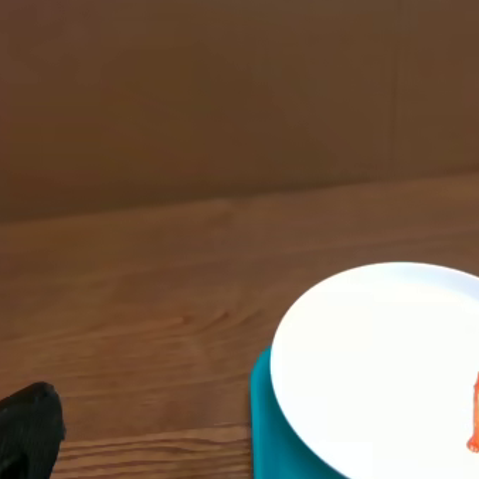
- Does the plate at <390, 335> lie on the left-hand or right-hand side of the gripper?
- right
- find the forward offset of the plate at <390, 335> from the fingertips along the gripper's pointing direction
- 7.9 inches
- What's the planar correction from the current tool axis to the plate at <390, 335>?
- 3.0 inches to the right; 5.3 inches down
